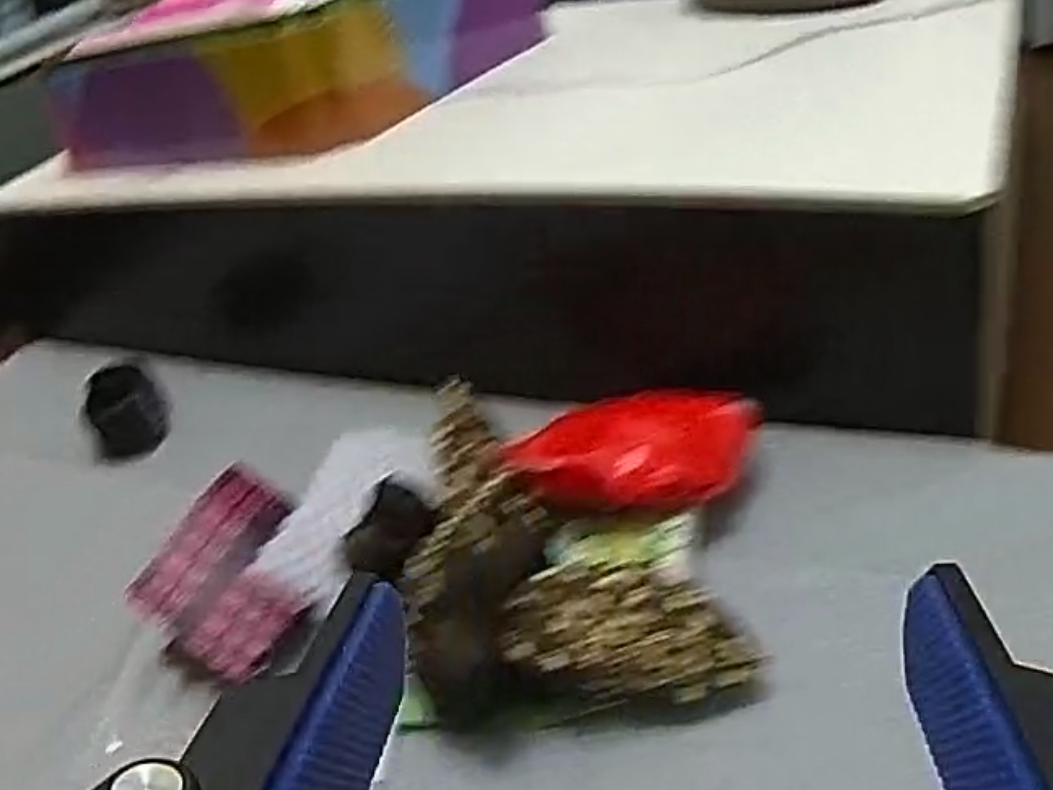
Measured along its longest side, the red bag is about ninety millimetres.
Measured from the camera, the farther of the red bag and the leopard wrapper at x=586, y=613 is the red bag.
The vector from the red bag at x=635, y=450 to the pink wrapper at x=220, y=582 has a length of one hundred fifty-one millimetres.
